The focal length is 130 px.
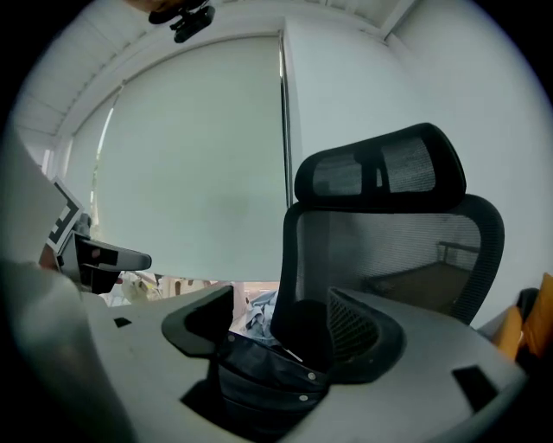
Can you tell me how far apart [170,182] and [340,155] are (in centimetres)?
85.7

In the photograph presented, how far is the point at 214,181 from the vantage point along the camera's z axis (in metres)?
0.638

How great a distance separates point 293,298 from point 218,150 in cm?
77.5

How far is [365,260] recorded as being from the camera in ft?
0.863

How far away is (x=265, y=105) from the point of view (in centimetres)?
62.5

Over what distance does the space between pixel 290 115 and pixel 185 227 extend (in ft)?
2.829

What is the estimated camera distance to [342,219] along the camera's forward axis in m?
0.322

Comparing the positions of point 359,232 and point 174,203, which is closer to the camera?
point 359,232

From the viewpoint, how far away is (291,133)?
60.7 centimetres

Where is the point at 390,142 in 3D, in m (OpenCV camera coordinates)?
(0.247, -0.176, 0.208)

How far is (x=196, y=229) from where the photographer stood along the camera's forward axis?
2.124ft

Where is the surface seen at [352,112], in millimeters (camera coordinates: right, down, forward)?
(325, -483, 426)

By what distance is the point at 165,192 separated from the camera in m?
0.624

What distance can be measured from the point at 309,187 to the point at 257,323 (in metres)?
0.643

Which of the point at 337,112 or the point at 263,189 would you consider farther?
the point at 263,189

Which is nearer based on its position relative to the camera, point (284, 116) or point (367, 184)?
point (367, 184)

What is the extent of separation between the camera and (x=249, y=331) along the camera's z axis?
52.3 centimetres

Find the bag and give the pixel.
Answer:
(263,382)
